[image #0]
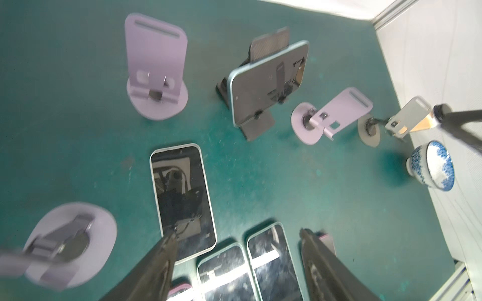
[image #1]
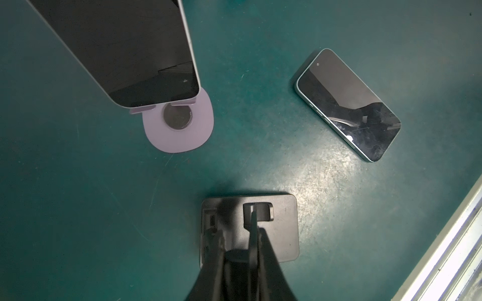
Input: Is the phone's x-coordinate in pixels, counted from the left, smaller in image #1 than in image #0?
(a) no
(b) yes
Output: a
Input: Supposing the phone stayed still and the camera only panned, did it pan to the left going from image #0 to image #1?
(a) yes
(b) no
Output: a
